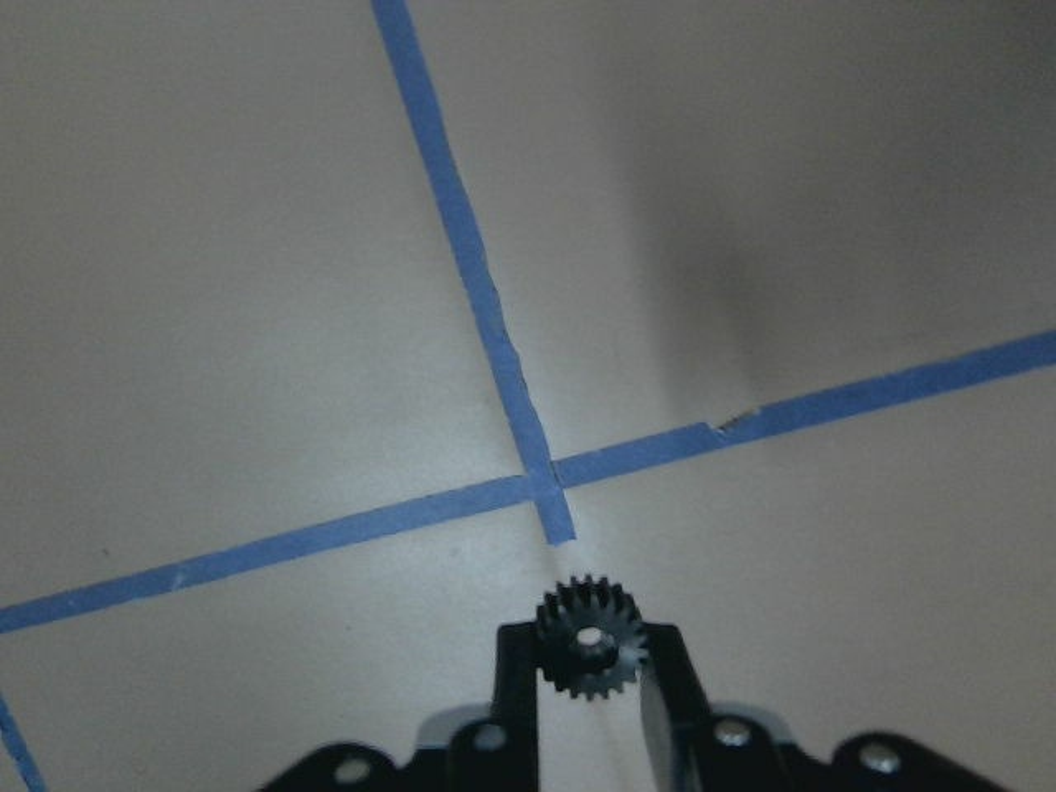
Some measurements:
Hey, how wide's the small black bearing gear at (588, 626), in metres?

0.021 metres

